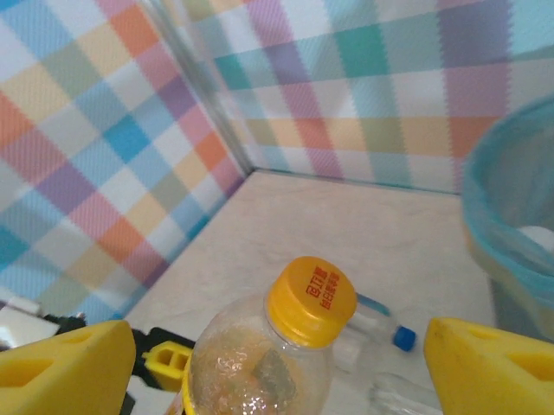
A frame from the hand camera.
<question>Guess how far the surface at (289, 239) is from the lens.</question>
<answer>Roughly 770 millimeters.</answer>
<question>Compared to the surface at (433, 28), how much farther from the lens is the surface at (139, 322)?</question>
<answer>The gap is 281 millimeters.</answer>
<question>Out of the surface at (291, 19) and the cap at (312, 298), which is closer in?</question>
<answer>Pretty sure it's the cap at (312, 298).</answer>
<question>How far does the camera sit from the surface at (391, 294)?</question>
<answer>About 573 millimeters.</answer>
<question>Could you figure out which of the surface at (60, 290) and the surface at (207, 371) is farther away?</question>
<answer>Farther: the surface at (60, 290)</answer>
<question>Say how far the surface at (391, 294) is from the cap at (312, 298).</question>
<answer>506 millimeters or so.</answer>
